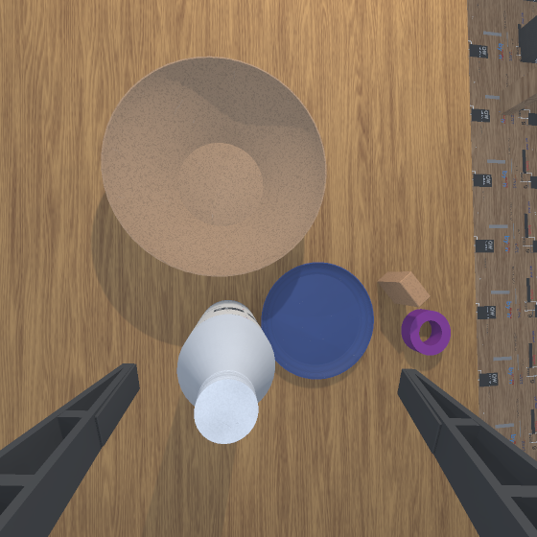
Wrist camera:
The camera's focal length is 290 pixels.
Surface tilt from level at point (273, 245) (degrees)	48
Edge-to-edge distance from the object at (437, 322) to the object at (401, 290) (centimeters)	2.4
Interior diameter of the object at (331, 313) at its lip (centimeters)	14.2
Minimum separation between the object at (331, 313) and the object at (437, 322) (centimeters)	4.5
